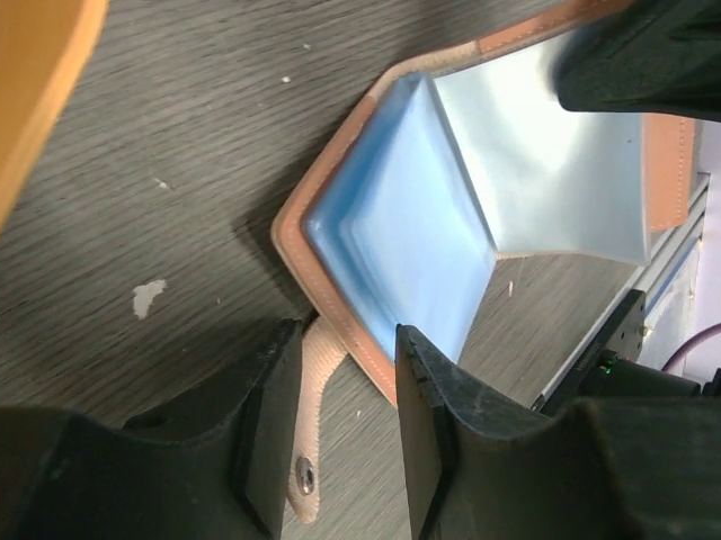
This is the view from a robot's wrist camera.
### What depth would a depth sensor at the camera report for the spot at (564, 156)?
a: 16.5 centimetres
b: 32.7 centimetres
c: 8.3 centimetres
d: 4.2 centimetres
a

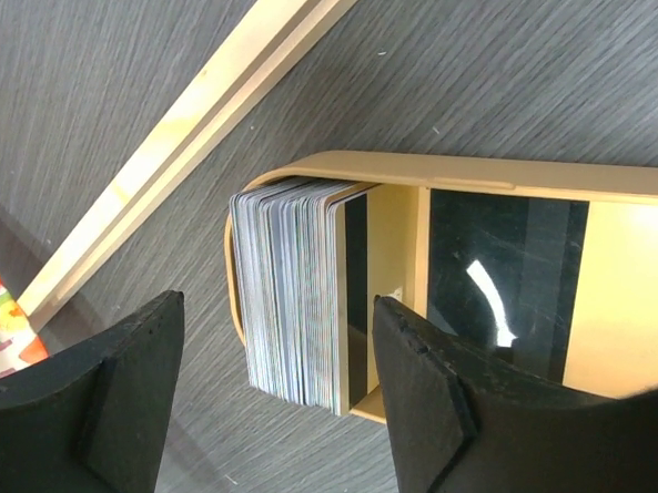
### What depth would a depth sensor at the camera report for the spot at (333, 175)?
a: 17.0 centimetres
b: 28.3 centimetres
a

